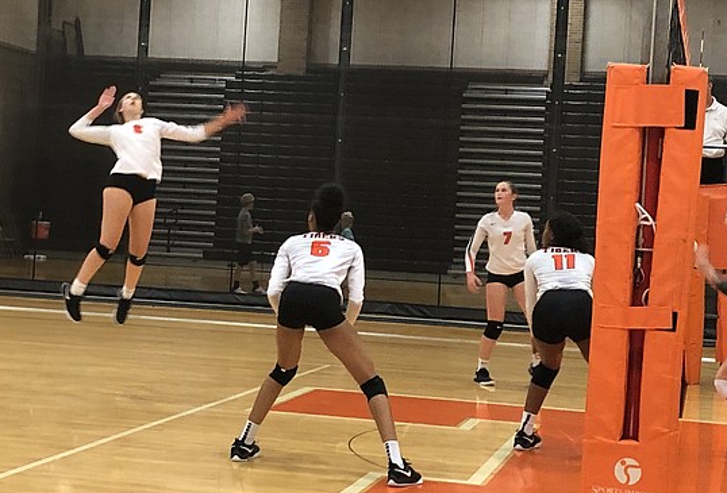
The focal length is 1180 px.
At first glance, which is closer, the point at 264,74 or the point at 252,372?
the point at 252,372

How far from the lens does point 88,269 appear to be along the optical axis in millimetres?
8116

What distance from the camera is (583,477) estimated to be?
420 cm

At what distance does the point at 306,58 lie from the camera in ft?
48.8

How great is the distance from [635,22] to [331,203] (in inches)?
372

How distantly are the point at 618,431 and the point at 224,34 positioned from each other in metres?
11.7

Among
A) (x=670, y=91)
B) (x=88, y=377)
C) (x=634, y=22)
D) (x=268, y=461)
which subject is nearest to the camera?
(x=670, y=91)

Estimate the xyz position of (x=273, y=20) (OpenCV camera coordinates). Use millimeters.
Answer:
(-1142, -2870, 14892)

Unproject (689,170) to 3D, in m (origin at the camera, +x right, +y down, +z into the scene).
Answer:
(1.10, -0.26, 4.02)

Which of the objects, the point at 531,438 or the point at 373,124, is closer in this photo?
the point at 531,438

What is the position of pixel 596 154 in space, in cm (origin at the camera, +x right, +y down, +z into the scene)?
(282, -111, 1435)

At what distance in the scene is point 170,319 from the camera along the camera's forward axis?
525 inches

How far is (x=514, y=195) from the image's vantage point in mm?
9387

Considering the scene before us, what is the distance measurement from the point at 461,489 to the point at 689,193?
7.73 ft

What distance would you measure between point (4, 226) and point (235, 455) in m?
9.93

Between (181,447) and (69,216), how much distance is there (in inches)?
363

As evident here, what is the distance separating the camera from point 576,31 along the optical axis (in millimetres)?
14299

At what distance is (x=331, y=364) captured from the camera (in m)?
10.5

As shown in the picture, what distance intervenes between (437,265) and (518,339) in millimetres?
1645

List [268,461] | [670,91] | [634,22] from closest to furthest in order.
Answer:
1. [670,91]
2. [268,461]
3. [634,22]

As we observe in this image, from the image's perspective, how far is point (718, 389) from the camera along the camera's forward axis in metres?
7.14

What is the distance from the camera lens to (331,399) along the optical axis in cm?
846

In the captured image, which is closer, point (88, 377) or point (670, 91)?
point (670, 91)
